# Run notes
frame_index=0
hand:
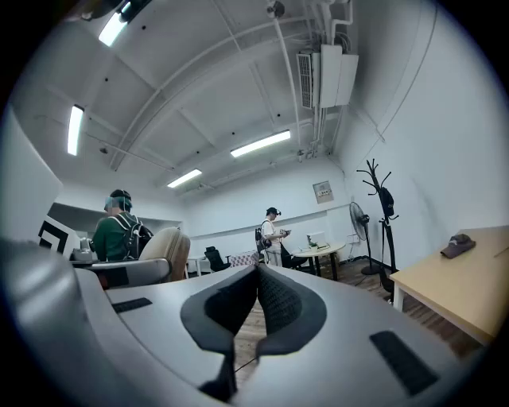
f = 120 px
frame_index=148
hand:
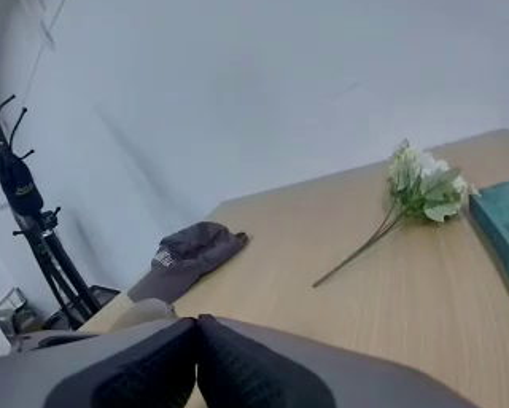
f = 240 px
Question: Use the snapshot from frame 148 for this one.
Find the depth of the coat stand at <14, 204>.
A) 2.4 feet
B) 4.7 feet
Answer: A)

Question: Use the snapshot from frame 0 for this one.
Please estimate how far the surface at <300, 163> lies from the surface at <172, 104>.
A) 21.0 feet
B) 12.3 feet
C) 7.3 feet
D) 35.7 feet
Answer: B)

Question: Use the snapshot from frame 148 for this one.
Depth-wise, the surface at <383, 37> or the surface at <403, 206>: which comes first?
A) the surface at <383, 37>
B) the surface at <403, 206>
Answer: B)

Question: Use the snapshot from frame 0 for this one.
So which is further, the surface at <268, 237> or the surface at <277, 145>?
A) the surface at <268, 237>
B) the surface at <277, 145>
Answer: B)

